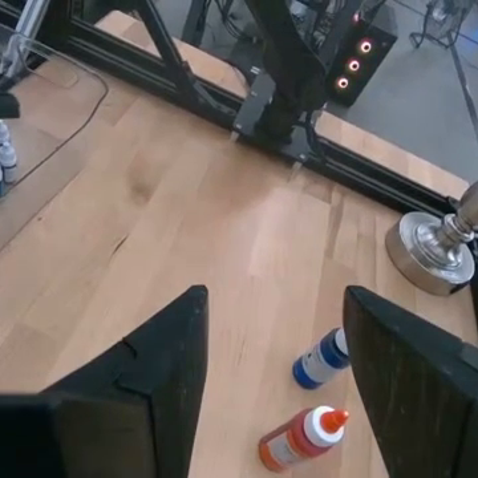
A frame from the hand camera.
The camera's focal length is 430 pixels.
Tool tip up/down in camera frame to the red bottle at column 306, row 437: down
the red bottle at column 306, row 437 forward separation from fingertips along the approach axis: 6.3 in
jaw tip to the blue bottle at column 324, row 360 distance: 12.7 in
the red bottle at column 306, row 437 side-to-side offset from the fingertips: right 1.9 in
